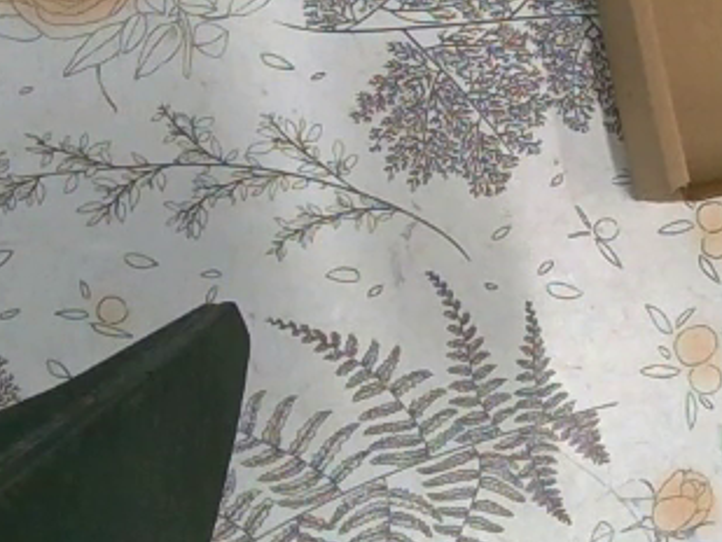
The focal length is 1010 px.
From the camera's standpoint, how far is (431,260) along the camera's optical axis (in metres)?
0.273

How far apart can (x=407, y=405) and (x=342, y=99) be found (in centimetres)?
8.4

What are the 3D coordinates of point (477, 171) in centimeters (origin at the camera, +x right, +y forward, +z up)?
(3.2, 27.3, 2.7)

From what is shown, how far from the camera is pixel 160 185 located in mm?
273

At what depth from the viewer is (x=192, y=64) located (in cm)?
27.3

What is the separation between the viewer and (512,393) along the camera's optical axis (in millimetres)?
274

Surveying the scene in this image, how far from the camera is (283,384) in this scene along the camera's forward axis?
10.75 inches

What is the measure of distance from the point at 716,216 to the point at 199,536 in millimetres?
188

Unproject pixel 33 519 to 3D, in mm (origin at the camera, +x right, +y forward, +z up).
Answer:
(-28, 96, -22)

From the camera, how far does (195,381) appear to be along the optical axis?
0.441 feet

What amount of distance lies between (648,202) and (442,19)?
76 mm

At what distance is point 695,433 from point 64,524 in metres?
0.211

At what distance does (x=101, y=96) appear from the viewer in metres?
0.273

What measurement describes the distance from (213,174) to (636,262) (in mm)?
117

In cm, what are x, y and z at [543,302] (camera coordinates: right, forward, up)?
(5.0, 27.3, -0.9)

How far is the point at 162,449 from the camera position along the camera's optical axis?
125 millimetres

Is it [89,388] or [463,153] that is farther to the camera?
[463,153]

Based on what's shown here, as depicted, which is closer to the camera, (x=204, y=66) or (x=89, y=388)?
(x=89, y=388)

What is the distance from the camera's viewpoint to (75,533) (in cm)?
10.4

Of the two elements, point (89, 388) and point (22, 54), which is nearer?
point (89, 388)

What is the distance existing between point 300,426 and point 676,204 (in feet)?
0.390
